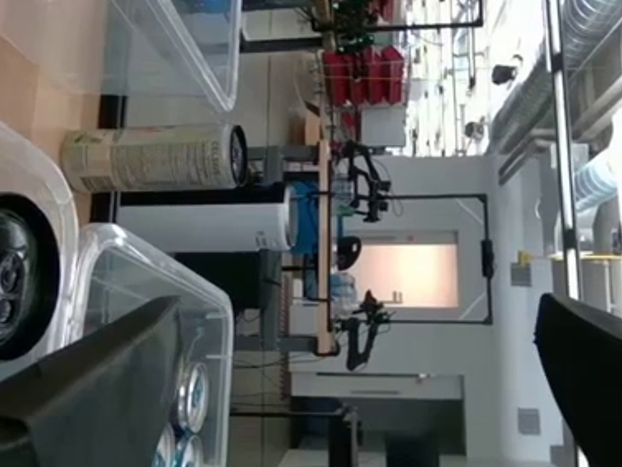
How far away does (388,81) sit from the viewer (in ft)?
15.25

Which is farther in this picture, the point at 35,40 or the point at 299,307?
the point at 299,307

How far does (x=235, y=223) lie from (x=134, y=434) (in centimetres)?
115.8

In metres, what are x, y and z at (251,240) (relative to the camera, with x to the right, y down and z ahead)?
(-0.138, 0.015, 1.238)

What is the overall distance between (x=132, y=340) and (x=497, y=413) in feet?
18.08

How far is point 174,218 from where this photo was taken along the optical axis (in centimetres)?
126.3

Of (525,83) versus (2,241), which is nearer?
(2,241)

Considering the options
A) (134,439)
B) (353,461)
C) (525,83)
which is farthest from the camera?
(525,83)

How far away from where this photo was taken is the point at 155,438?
0.09 meters

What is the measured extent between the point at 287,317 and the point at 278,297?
424 millimetres

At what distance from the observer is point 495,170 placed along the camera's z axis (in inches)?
201.05

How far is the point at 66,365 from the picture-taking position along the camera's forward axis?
7.5cm

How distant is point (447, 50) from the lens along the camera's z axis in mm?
5036

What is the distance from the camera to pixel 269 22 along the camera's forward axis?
140.46 inches

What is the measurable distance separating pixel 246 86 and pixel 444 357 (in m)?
3.08

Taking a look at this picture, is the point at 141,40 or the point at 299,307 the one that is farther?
the point at 299,307

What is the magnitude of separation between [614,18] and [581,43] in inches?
13.98

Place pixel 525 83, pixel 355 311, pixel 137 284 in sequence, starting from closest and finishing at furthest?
pixel 137 284 → pixel 355 311 → pixel 525 83

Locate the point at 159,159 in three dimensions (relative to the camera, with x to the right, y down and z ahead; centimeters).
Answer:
(-12.9, -6.3, 45.3)

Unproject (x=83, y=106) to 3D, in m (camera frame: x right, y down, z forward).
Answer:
(-0.214, -0.120, 0.499)

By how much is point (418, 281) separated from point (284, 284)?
74.25 inches

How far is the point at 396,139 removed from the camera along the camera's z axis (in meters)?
4.88

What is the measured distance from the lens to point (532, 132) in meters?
4.88
